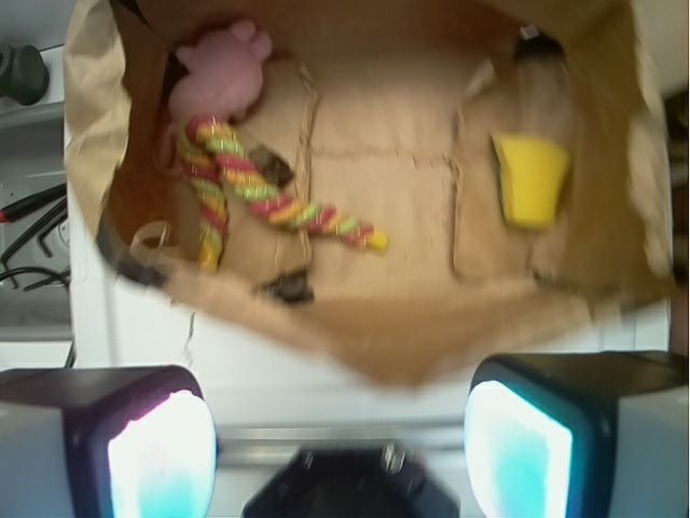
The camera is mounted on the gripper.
- Give me the direct distance from the point at (x=587, y=240) to the point at (x=170, y=215).
A) 57.3 centimeters B) 27.0 centimeters
- B
- How long would a straight line from the point at (x=367, y=230) to the point at (x=326, y=213) be?
A) 2.2 centimeters B) 3.3 centimeters C) 1.5 centimeters D) 1.0 centimeters
- B
- In this photo, does the point at (x=662, y=150) lie less than 6 centimeters from the point the shot was taken from?
A) No B) Yes
- A
- From the viewpoint of this shot, is the point at (x=587, y=240) under 10 centimeters away?
A) Yes B) No
- B
- Determine the distance from the point at (x=662, y=150) to the point at (x=327, y=172).
A) 29.7 centimeters B) 18.5 centimeters C) 76.0 centimeters D) 47.5 centimeters
- B
- Is distance camera to the point at (x=327, y=172) smaller than 32 centimeters?
A) Yes B) No
- A
- Work out how far the point at (x=170, y=215) is from the camera's viewpoint.
A) 14.5 centimeters B) 24.5 centimeters
- B
